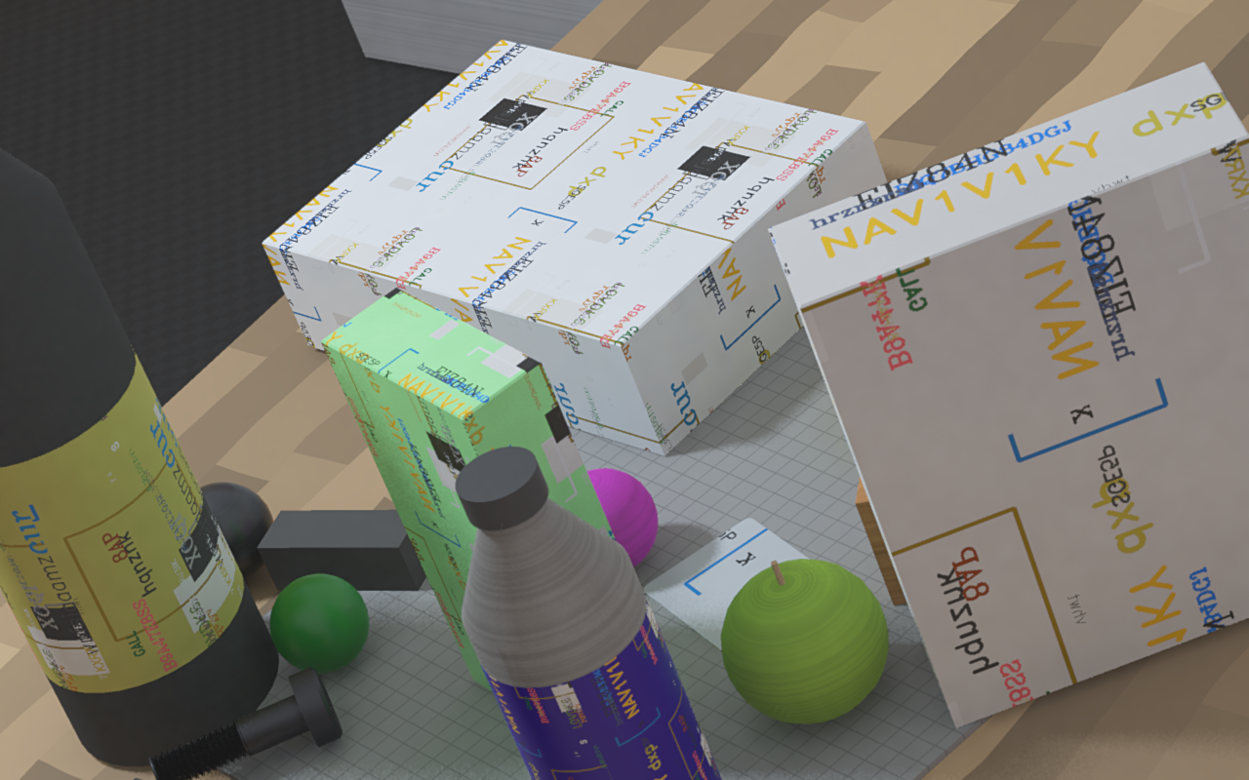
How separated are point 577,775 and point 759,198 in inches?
13.94

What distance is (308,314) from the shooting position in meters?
1.955

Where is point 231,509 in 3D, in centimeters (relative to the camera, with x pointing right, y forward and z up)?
(-16.2, 182.7, -4.9)

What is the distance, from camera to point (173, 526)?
172.1 cm

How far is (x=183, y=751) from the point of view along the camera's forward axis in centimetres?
172.7

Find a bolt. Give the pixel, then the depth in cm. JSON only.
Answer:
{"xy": [257, 731], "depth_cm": 172.5}

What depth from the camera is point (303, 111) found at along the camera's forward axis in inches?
147.80

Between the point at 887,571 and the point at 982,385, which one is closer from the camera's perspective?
the point at 982,385

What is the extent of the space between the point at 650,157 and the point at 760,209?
80 millimetres

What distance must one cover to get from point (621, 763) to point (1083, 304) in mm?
230

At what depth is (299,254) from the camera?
192.6 centimetres

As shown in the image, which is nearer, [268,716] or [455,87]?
[268,716]

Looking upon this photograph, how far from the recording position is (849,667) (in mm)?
1619

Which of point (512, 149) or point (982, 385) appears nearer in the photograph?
point (982, 385)

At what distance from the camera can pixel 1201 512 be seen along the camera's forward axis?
1.589 metres

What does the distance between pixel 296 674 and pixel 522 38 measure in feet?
6.339

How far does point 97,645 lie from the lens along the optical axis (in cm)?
172.8

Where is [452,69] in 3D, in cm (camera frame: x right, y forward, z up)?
(-14.5, 371.5, 26.9)

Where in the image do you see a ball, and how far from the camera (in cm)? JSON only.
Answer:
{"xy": [319, 623], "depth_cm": 174.9}
